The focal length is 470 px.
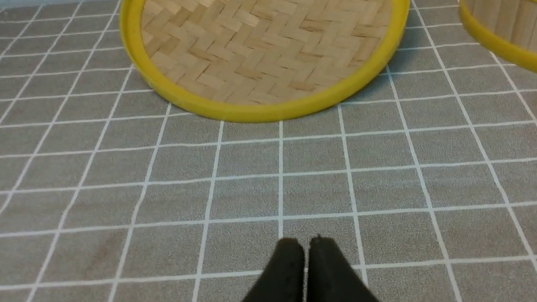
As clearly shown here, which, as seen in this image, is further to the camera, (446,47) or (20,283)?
(446,47)

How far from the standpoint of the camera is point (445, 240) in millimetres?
274

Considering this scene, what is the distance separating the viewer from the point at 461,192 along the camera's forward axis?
0.300 meters

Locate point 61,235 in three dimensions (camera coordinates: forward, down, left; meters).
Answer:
(0.307, 0.054, 0.130)

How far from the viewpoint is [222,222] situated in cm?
30.2

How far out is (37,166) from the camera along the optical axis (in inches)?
14.20

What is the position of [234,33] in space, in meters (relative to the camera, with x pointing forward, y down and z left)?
(0.447, -0.111, 0.032)

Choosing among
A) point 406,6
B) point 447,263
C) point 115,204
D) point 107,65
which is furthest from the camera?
point 107,65

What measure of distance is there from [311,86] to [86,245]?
0.677ft

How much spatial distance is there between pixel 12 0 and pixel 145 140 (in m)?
0.354

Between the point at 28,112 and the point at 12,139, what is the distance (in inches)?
1.37

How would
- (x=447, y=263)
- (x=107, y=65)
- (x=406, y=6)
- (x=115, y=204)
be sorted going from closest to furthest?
1. (x=447, y=263)
2. (x=115, y=204)
3. (x=406, y=6)
4. (x=107, y=65)

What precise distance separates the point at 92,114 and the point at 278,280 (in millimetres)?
350

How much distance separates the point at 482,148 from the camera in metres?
0.328

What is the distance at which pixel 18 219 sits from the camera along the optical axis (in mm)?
322

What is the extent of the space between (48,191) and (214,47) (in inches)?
7.35

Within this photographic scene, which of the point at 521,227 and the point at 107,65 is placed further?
the point at 107,65

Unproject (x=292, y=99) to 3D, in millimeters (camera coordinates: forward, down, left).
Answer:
(383, -42, -19)

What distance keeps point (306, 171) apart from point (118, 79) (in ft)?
0.700

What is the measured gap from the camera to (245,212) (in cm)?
30.6

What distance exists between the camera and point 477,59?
413mm

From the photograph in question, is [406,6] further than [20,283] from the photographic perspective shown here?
Yes

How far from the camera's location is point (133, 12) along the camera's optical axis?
44.7 centimetres
